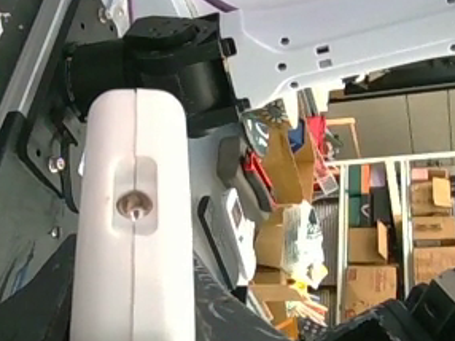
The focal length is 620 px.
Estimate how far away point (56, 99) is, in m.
0.506
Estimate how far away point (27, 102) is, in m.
0.482
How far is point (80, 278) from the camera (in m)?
0.086
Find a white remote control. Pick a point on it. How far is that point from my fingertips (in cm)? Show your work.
Where the fingertips would meet: at (129, 250), depth ≈ 14.9 cm
White remote control: at (132, 298), depth ≈ 8.2 cm
Forward = object depth - fingertip depth = 8.2 - 14.9 = -6.7 cm
Right of the fingertips ≈ 0.1 cm
Down from the fingertips ≈ -0.2 cm
Total distance = sqrt(forward^2 + right^2 + down^2) = sqrt((-6.7)^2 + 0.1^2 + (-0.2)^2) = 6.7 cm
